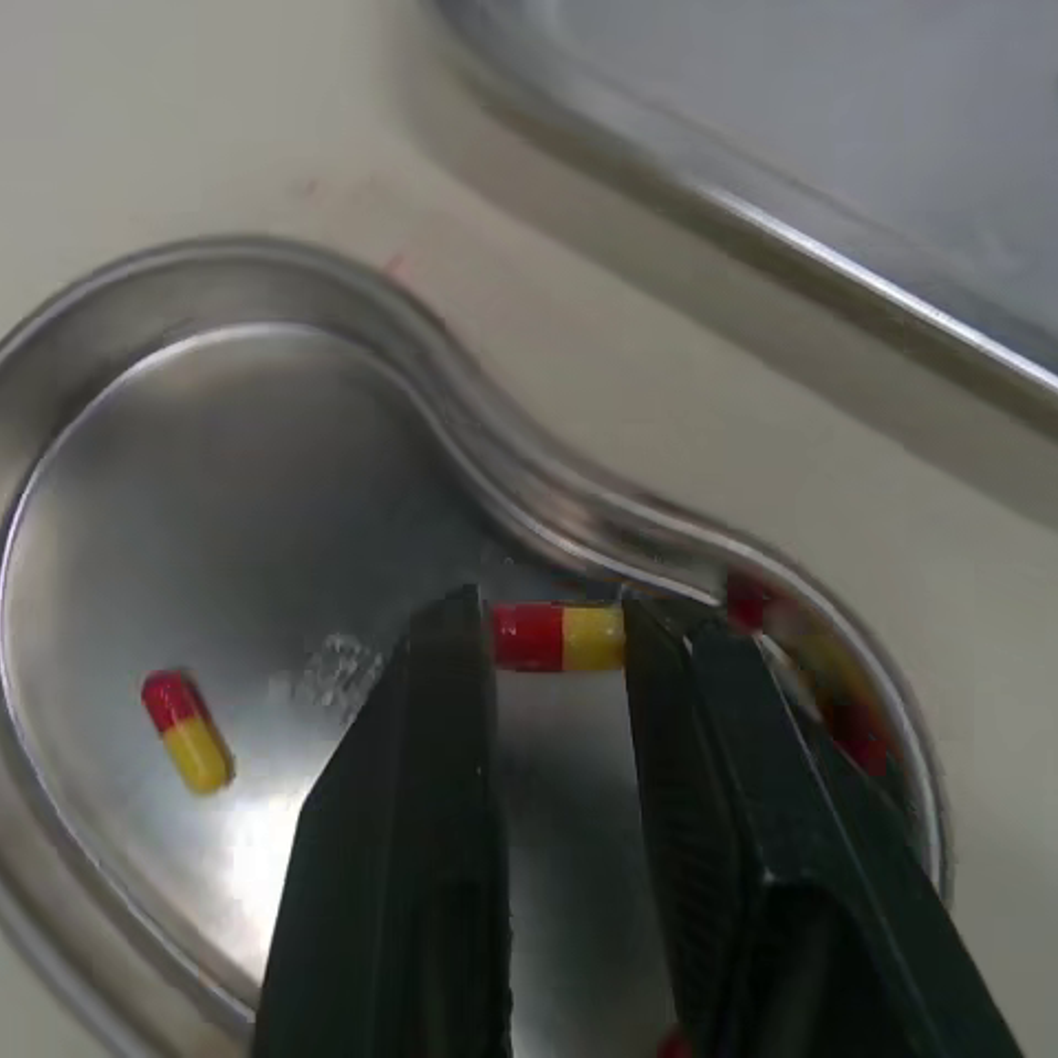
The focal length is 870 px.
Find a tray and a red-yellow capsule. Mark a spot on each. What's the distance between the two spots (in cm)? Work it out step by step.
Tray: at (228, 457), depth: about 16.7 cm
Red-yellow capsule: at (199, 754), depth: about 15.1 cm
Difference in the image plane: about 5.3 cm
Depth difference = 16.7 - 15.1 = 1.6 cm
Distance = sqrt(difference in the image plane^2 + depth difference^2) = sqrt(5.3^2 + 1.6^2) = 5.5 cm
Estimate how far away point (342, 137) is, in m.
0.187
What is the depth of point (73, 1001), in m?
0.128
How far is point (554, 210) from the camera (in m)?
0.179
